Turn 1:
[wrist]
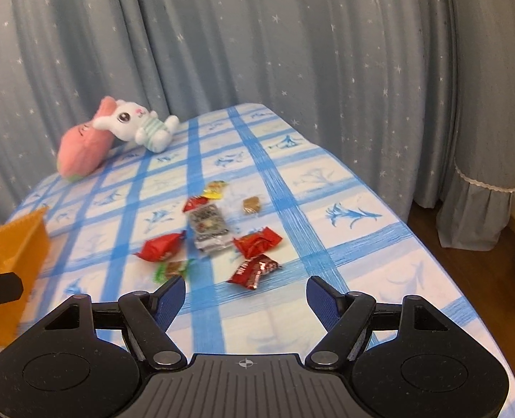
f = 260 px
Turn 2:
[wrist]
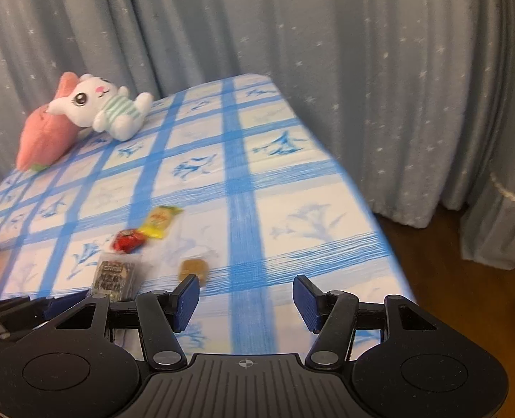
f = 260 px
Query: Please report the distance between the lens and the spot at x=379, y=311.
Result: 8.2 cm.
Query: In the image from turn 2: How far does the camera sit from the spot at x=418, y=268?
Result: 96.6 cm.
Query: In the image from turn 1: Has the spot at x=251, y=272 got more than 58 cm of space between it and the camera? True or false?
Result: False.
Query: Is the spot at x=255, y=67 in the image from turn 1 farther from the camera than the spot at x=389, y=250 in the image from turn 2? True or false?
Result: True.
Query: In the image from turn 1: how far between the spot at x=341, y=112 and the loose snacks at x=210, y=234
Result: 92.6 cm.
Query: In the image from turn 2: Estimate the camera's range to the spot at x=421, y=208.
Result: 101.7 cm.
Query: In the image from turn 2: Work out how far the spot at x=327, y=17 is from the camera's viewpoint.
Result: 55.0 cm.
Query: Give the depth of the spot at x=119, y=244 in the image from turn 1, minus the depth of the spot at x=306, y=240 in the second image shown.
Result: 12.7 cm.
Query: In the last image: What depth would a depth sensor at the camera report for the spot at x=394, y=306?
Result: 7.8 cm.
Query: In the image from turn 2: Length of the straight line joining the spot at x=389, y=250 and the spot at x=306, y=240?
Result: 6.9 cm.
